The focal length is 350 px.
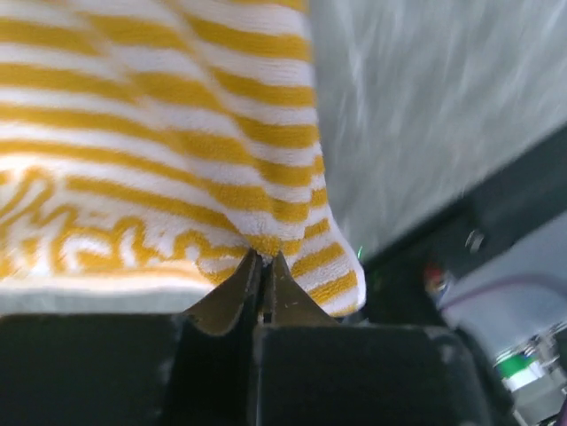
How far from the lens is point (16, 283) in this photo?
188mm

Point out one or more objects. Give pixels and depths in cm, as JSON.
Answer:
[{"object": "striped cloth", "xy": [159, 133], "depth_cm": 15.9}]

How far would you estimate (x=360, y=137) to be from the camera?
0.688ft

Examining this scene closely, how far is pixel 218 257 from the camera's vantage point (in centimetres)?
17.0

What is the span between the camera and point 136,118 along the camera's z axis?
15.6 cm

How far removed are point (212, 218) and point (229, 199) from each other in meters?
0.015

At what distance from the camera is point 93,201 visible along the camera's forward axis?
0.174 m

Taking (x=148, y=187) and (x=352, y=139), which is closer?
(x=148, y=187)

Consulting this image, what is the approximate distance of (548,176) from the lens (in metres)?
0.284

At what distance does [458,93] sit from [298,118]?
115 millimetres

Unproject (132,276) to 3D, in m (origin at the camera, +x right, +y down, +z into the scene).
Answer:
(-0.081, 0.033, 0.187)

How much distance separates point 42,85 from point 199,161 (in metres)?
0.071

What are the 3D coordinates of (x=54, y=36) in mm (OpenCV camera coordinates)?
(-89, -70, 134)

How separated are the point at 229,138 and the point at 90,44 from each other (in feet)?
0.216

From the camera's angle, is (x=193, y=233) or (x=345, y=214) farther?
(x=345, y=214)

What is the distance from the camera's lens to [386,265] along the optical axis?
0.995ft

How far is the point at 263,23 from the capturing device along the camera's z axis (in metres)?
0.141

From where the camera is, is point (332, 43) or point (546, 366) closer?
point (332, 43)
